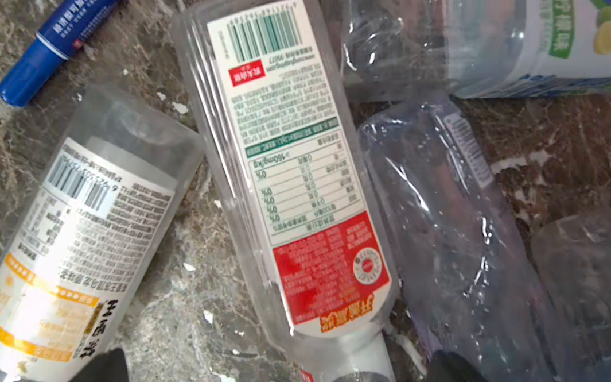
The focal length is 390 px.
A string stretched from the spot at pixel 10,306 to the spot at pixel 19,21 would measure 0.144 m.
The distance between the lens and the spot at pixel 263,170 is 0.140 m.
The depth of the spot at pixel 34,58 is 0.179 m.
From the viewpoint of this photo, the spot at pixel 343,281 is 0.150 m away.
